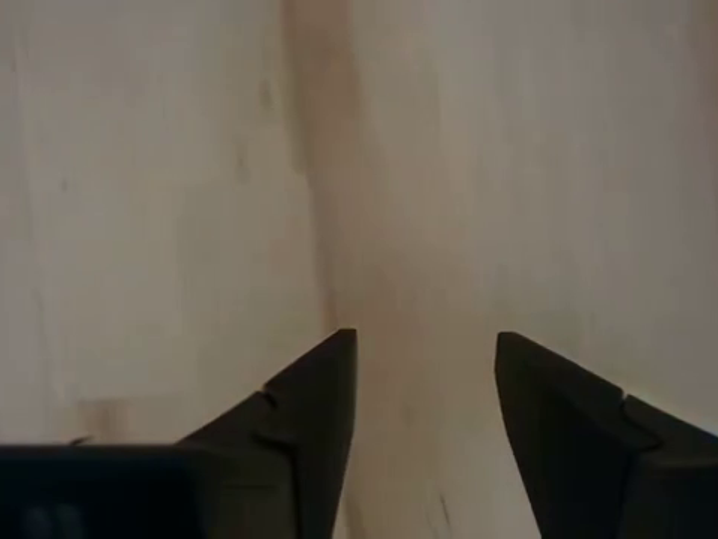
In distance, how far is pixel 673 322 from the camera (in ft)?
0.456

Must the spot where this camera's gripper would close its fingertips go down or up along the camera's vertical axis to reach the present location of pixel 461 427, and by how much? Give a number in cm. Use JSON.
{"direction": "down", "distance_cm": 2.8}

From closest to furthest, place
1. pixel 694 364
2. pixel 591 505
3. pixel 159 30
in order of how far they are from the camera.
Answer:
pixel 591 505, pixel 694 364, pixel 159 30

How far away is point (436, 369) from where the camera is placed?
146mm

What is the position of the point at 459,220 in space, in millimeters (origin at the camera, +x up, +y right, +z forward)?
(15, 31, 147)

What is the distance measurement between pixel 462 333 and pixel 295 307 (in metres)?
0.052

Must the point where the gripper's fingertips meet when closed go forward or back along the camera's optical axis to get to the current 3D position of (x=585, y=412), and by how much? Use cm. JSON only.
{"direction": "back", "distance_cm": 4.2}

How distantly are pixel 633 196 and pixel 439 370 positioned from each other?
79mm

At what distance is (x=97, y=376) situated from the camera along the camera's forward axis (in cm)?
15.7

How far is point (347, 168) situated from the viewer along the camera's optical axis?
151mm

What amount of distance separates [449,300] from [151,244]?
0.095 meters

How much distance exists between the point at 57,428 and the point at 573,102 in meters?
0.190

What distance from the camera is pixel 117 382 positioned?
15.6cm

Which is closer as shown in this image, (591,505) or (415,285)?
(591,505)

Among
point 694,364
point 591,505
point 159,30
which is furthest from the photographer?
point 159,30

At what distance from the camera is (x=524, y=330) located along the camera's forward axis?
0.471 feet

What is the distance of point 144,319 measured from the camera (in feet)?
0.511

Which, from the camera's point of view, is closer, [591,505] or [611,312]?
[591,505]

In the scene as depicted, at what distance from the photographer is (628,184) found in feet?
0.464

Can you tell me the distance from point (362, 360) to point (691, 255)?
0.105 m

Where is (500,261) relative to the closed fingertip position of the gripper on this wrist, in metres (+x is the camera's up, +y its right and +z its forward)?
(0.023, 0.026, 0.037)

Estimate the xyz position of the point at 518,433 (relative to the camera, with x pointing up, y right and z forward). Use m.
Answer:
(-0.032, 0.031, 0.091)

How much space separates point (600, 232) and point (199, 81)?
0.133 meters

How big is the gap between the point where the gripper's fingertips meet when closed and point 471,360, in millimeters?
41

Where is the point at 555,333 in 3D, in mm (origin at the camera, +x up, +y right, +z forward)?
(-19, 60, 143)

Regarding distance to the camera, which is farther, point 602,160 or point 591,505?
point 602,160

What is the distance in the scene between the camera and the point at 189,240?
15.5 cm
